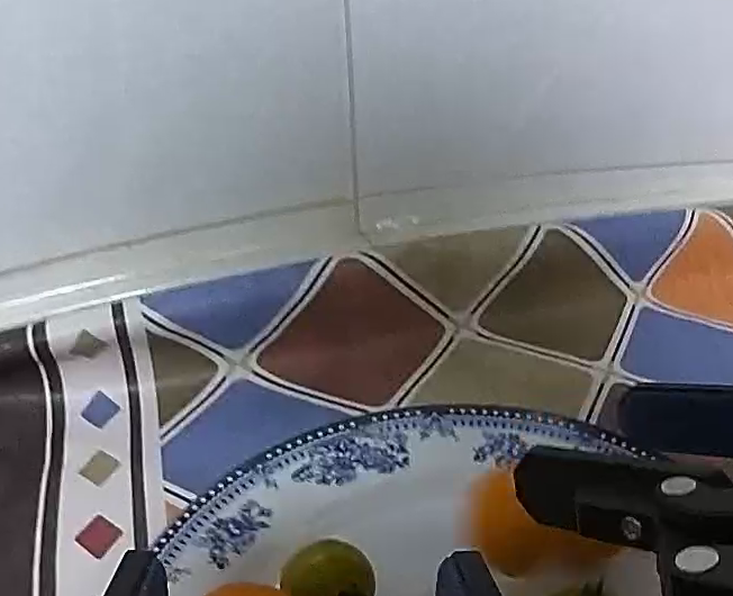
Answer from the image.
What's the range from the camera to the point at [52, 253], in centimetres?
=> It's 28.9 cm away.
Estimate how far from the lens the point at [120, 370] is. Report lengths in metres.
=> Approximately 0.293 m.
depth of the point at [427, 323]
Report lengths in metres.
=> The camera is 0.331 m from the point at [427, 323].
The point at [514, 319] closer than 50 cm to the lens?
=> yes
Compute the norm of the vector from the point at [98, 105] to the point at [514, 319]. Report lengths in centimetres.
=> Roughly 21.9 cm.
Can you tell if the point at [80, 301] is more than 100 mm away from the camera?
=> yes
